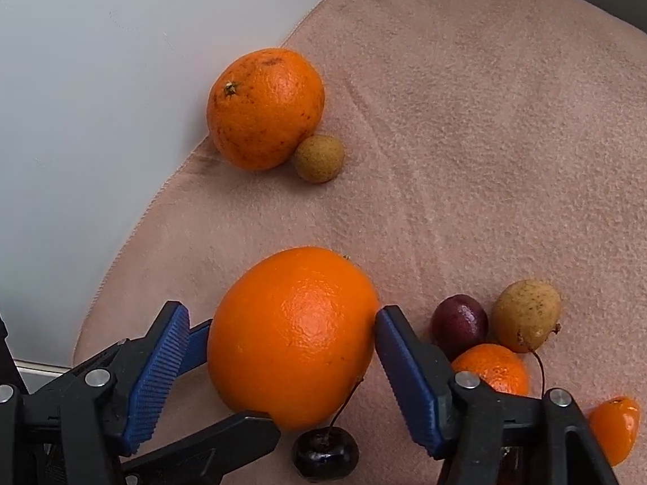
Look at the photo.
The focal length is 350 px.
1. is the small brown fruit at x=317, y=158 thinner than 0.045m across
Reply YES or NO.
YES.
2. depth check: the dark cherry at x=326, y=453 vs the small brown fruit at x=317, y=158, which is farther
The small brown fruit.
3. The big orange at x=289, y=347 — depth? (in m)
0.105m.
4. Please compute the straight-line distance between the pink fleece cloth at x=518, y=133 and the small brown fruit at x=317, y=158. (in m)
0.103m.
